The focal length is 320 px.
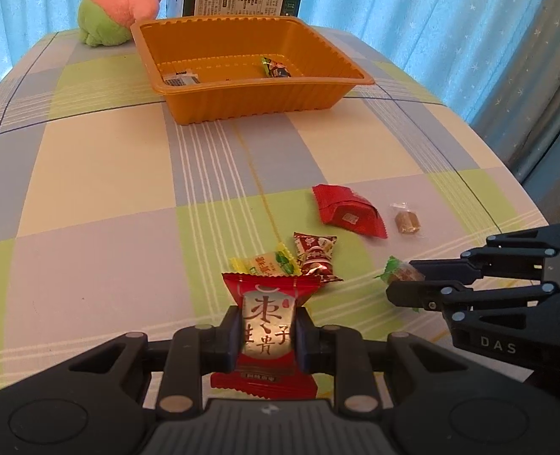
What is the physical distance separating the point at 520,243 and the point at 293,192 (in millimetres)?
197

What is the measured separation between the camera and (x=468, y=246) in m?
0.30

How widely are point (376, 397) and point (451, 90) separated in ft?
3.71

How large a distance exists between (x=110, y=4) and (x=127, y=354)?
0.55 meters

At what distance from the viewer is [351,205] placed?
0.840ft

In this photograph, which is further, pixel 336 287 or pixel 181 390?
pixel 336 287

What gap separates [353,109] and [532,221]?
32.4 centimetres

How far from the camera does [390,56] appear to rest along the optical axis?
826 millimetres

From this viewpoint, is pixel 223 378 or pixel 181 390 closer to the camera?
pixel 181 390

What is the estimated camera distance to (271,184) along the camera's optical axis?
11.30 inches

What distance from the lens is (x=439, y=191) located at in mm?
344

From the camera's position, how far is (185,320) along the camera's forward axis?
19.3cm

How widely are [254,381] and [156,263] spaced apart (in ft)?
0.40

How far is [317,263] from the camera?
0.22 metres

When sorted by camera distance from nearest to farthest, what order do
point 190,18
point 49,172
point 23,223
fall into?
1. point 23,223
2. point 49,172
3. point 190,18

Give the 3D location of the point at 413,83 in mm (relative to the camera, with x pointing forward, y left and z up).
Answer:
(565, -279, 299)

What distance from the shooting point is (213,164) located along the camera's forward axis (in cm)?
28.8

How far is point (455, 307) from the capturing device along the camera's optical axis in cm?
15.0

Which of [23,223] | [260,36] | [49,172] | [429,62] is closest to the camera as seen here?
[23,223]

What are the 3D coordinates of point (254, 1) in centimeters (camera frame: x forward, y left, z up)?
(42.3, 3.9, 37.5)

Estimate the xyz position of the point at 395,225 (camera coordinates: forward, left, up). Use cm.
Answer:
(29.0, -11.1, 0.3)

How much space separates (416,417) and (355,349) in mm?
34

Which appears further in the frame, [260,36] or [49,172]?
[260,36]
